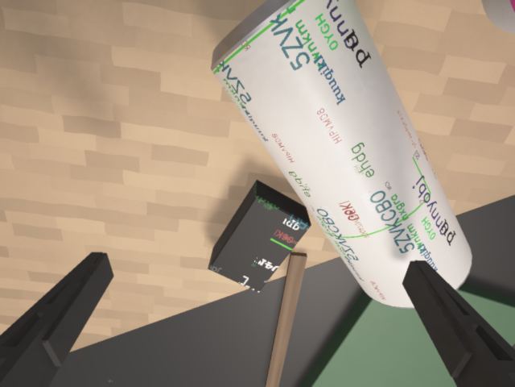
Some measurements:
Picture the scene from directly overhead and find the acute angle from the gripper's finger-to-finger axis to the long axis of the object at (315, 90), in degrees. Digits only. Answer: 54
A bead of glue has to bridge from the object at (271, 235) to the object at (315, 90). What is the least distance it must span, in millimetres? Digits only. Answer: 5
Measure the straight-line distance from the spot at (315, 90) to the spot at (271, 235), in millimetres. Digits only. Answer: 80
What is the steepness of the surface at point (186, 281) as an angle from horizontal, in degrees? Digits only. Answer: 0
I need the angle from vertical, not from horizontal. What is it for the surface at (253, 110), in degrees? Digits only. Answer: 40
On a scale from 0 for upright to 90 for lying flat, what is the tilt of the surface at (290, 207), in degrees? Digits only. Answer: 0
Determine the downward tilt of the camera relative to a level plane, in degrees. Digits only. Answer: 65
